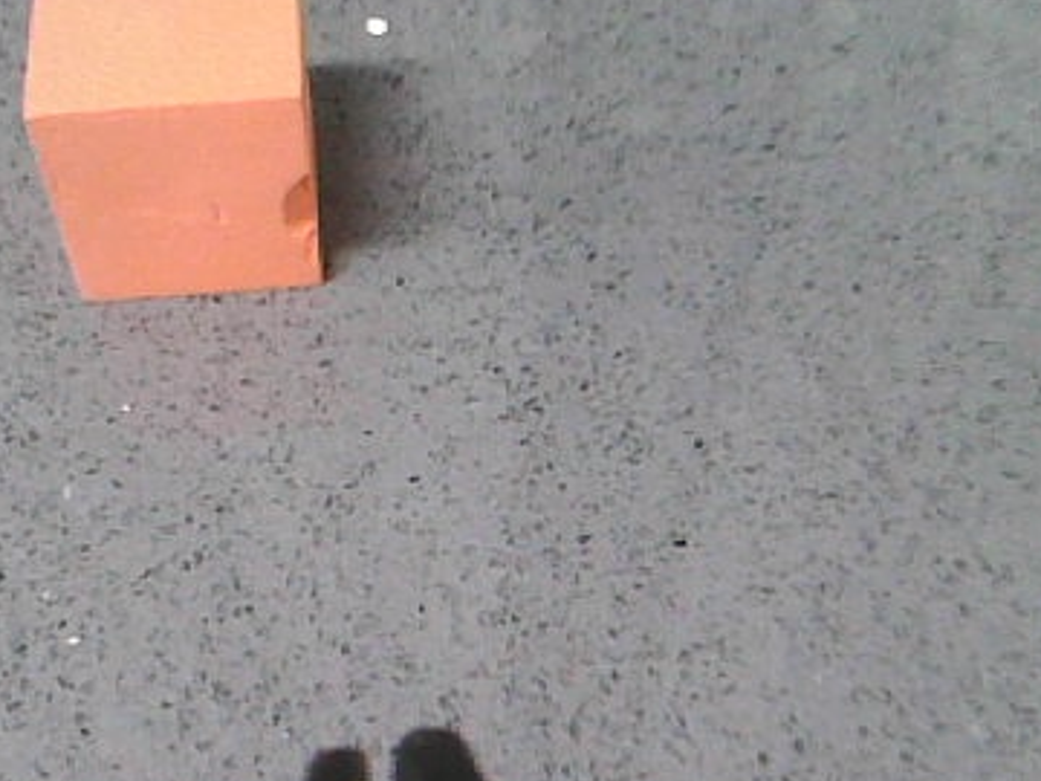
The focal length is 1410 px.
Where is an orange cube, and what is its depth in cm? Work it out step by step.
Position in the image: (177, 105)
Endpoints: (27, 123), (310, 102)
Size in pixels = sqrt((310 - 27)^2 + (123 - 102)^2) = 284 px
Actual size: about 6.0 cm
Depth = focal length * actual size / size in pixels = 1410 * 6.0 / 284 = 29.8 cm
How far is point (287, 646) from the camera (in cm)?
29.8
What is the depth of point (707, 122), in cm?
37.8
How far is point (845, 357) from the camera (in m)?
0.334
